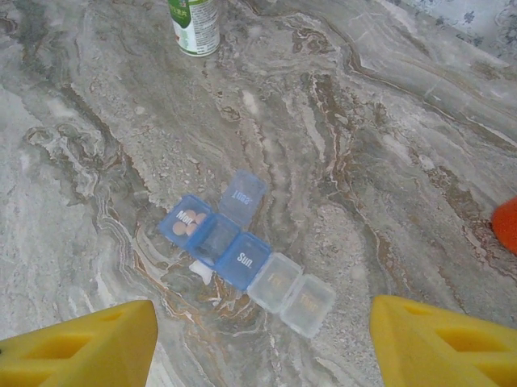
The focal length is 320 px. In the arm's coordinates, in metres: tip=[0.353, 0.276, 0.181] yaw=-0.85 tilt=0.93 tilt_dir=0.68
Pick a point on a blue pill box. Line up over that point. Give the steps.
Blue pill box: pixel (246, 255)
Spot straight below the gripper: (253, 342)
Error right in the picture ≈ -0.006 m
Error up in the picture ≈ 0.058 m
Picture right, in the arm's axes = (cos(yaw), sin(yaw)) = (cos(-0.85), sin(-0.85)) = (0.660, -0.751)
Picture up, in the arm's axes = (-sin(yaw), cos(yaw)) = (0.751, 0.660)
Move = error right · picture right + error up · picture up = -0.006 · (0.660, -0.751) + 0.058 · (0.751, 0.660) = (0.040, 0.043) m
New position = tip + move = (0.353, 0.276) + (0.040, 0.043) = (0.393, 0.319) m
Length of the move = √(0.040² + 0.043²) = 0.059 m
Lined up already (within 0.02 m)? 0.059 ≥ 0.02, so no
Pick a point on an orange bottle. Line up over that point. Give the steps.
Orange bottle: pixel (505, 215)
Spot straight below the gripper: (253, 342)
Error right in the picture ≈ 0.216 m
Error up in the picture ≈ 0.093 m
Picture right, in the arm's axes = (cos(yaw), sin(yaw)) = (cos(-0.85), sin(-0.85)) = (0.660, -0.751)
Picture up, in the arm's axes = (-sin(yaw), cos(yaw)) = (0.751, 0.660)
Move = error right · picture right + error up · picture up = 0.216 · (0.660, -0.751) + 0.093 · (0.751, 0.660) = (0.212, -0.101) m
New position = tip + move = (0.353, 0.276) + (0.212, -0.101) = (0.565, 0.175) m
Length of the move = √(0.212² + (-0.101)²) = 0.235 m
Lined up already (within 0.02 m)? 0.235 ≥ 0.02, so no
